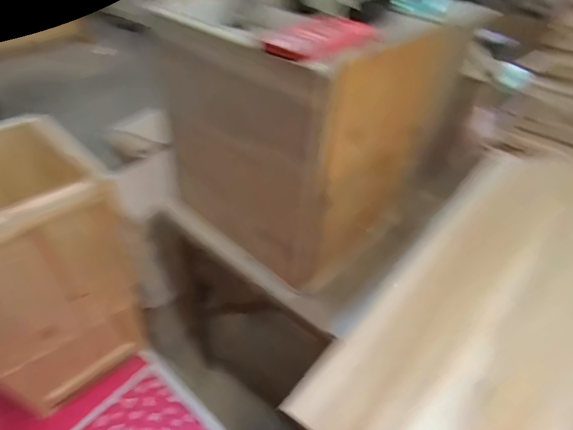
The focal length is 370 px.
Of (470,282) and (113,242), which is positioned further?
(113,242)

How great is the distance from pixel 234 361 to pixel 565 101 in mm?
1080

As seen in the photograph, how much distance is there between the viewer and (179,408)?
719 millimetres

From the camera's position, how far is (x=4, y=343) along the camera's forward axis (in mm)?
537

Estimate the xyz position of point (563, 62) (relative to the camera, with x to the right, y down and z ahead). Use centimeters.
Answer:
(42.8, -23.6, 57.5)

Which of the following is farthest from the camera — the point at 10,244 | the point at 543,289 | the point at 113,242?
the point at 113,242

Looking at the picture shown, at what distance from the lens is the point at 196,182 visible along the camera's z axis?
0.674 metres

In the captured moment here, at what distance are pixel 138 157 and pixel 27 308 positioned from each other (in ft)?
2.214

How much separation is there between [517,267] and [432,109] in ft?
1.566

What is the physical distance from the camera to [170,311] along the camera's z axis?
1166 millimetres

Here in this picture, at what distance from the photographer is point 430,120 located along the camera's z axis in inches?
32.45

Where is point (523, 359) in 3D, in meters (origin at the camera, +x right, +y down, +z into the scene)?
(0.282, 0.172, 0.443)

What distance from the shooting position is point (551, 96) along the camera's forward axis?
585mm

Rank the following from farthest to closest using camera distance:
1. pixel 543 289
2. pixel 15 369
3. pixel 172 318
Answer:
1. pixel 172 318
2. pixel 15 369
3. pixel 543 289

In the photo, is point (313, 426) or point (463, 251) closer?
point (313, 426)

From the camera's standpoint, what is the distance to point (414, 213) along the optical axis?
2.551ft

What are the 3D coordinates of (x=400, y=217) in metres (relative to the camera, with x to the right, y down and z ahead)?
(0.236, 0.006, 0.768)

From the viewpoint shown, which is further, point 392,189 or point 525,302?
point 392,189

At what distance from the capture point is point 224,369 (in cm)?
119.0

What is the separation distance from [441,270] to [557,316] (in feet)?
0.434

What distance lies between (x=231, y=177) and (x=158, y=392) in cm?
46.2

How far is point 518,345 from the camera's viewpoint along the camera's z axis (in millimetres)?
445

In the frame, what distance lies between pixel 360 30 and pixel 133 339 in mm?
709
